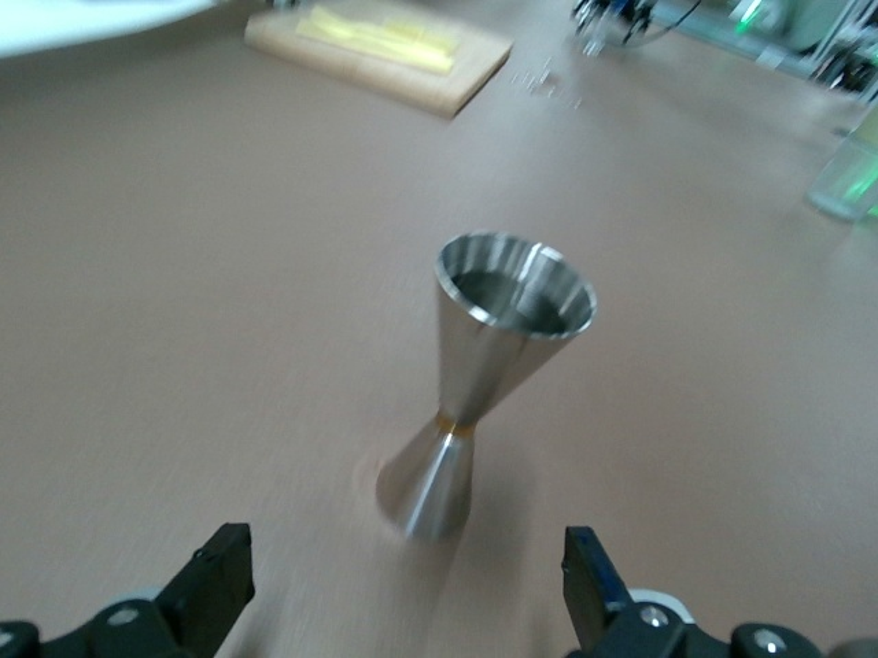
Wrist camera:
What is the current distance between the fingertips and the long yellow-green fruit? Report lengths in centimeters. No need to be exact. not in view
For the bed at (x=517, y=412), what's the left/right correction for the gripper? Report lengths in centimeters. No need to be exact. not visible
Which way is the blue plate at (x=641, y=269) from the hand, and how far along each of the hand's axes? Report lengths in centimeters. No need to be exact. blue plate not found
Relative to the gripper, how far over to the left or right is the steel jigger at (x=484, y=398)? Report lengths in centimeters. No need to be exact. right by 2 centimeters
